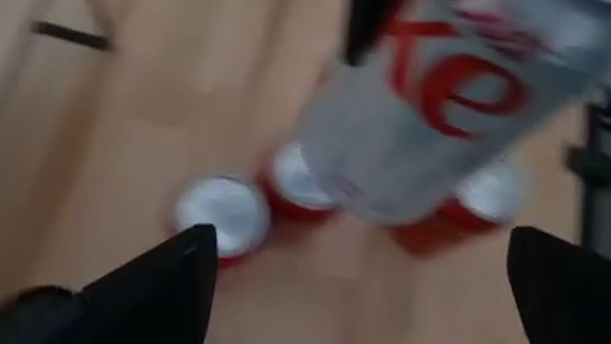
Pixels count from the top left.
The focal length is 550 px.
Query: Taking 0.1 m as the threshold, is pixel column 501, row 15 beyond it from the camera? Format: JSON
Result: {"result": true}
